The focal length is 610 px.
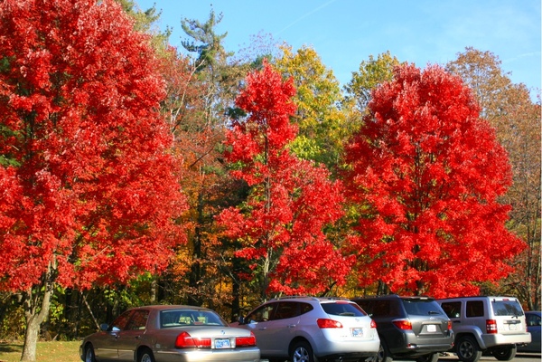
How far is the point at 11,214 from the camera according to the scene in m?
15.1

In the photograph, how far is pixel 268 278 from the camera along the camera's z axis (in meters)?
20.8

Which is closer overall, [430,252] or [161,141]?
[161,141]

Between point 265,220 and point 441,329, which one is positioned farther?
point 265,220

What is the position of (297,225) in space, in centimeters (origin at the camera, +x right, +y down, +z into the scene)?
(86, 144, 1961)

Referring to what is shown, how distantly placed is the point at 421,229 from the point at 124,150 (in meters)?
10.4

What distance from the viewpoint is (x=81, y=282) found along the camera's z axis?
54.3 ft

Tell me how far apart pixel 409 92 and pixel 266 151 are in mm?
6222

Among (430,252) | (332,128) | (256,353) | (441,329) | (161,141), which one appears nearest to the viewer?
(256,353)

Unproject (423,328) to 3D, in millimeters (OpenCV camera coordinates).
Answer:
(3590, 3483, 14352)

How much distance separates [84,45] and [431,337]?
11.6m

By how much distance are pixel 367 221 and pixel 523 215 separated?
16.1 metres

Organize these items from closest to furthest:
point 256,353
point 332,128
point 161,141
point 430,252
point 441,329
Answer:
1. point 256,353
2. point 441,329
3. point 161,141
4. point 430,252
5. point 332,128

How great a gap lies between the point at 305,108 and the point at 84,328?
67.3 ft

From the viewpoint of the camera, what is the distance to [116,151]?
17547 millimetres

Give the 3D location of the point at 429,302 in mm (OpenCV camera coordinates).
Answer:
(3924, 3007, 15062)

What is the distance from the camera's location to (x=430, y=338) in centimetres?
1434

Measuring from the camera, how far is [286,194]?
19781mm

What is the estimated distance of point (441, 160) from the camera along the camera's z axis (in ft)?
74.1

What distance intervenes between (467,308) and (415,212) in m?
5.52

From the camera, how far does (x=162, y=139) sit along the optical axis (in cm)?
1738

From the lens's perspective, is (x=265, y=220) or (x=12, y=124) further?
(x=265, y=220)

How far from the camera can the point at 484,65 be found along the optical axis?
3634cm
